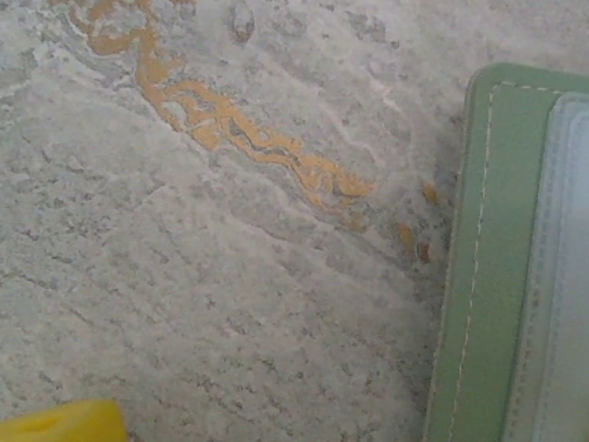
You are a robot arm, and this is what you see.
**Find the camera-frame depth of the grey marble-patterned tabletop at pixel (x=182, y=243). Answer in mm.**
102 millimeters

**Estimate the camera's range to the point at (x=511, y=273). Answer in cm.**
8.5 centimeters

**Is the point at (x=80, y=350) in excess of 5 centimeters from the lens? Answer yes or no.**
yes

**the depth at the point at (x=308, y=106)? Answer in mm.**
101 millimeters

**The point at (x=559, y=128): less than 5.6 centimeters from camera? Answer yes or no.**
no

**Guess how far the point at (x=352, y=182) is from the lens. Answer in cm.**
9.9 centimeters

